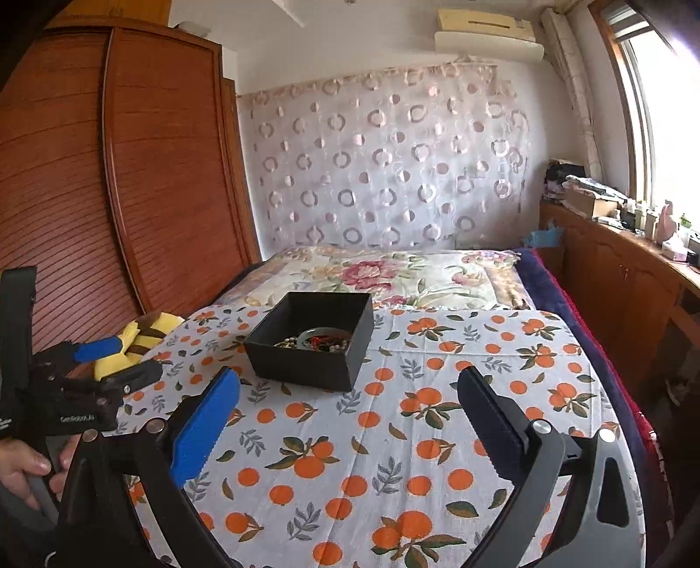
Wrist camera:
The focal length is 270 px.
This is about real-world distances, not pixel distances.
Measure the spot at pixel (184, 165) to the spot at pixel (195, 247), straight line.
0.386m
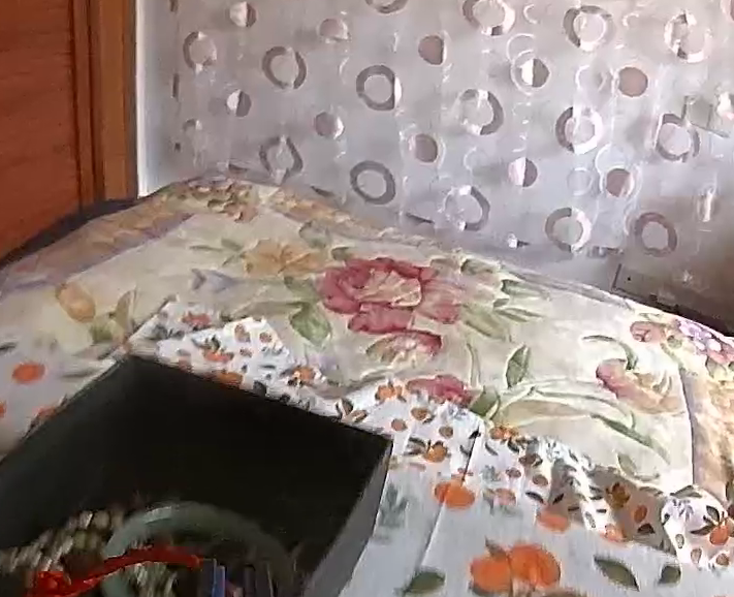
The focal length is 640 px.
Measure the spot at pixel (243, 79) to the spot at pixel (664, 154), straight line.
1.395m
